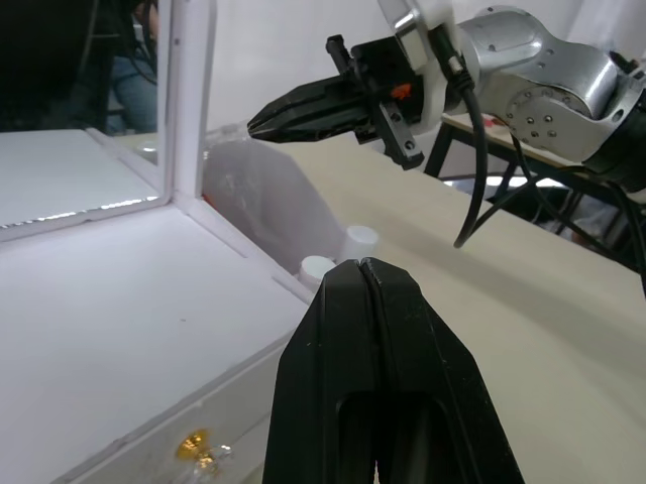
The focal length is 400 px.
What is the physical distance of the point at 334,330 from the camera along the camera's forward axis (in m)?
0.066

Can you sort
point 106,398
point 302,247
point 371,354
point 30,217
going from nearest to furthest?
point 371,354
point 106,398
point 30,217
point 302,247

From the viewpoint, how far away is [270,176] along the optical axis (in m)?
0.330

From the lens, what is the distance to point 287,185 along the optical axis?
12.57 inches

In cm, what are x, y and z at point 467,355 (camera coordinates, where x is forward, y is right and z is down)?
(6.5, 2.4, 1.9)

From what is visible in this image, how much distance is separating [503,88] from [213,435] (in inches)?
10.10

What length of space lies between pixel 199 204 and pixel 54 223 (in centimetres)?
7.7

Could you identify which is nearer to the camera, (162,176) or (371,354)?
(371,354)

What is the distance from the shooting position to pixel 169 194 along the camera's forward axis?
24.5 centimetres

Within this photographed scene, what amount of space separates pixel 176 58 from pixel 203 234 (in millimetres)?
99

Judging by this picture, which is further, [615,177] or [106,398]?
[615,177]

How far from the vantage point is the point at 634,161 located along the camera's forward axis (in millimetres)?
246

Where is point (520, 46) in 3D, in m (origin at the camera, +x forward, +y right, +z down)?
(0.242, 0.122, -0.118)

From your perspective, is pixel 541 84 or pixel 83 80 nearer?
pixel 541 84

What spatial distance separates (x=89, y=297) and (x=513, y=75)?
26.7cm

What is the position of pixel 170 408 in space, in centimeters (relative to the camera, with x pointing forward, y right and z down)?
(14.6, -5.6, 6.3)

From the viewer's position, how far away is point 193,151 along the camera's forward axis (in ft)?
0.728

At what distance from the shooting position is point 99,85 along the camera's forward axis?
855 millimetres

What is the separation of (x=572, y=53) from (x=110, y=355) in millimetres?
301

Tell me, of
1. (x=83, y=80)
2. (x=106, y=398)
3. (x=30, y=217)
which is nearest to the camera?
(x=106, y=398)

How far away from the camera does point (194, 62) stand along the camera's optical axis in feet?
0.655

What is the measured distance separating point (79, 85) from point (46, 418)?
91.6 cm

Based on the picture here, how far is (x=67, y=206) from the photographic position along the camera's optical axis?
0.224m
